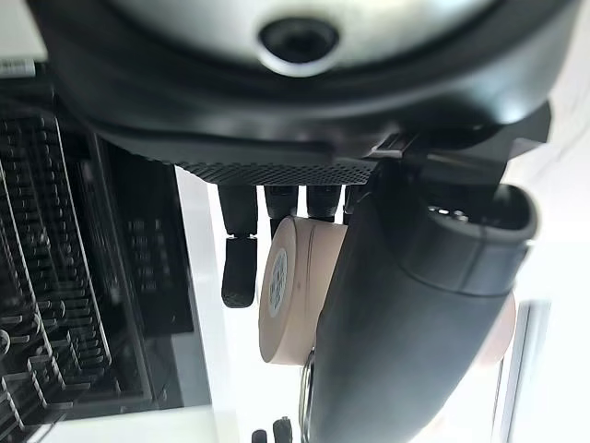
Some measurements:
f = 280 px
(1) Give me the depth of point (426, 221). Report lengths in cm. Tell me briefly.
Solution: Looking through the camera, point (426, 221) is about 5.9 centimeters away.
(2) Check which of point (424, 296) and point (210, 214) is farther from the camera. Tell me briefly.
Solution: From the camera's viewpoint, the farther of point (424, 296) and point (210, 214) is point (210, 214).
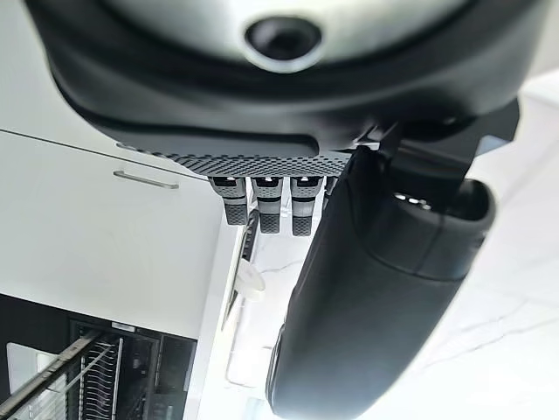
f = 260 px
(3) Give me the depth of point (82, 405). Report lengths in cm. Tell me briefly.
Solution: Looking through the camera, point (82, 405) is about 80.1 centimeters away.
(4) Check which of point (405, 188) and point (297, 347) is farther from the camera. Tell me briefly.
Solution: From the camera's viewpoint, the farther of point (405, 188) and point (297, 347) is point (297, 347).
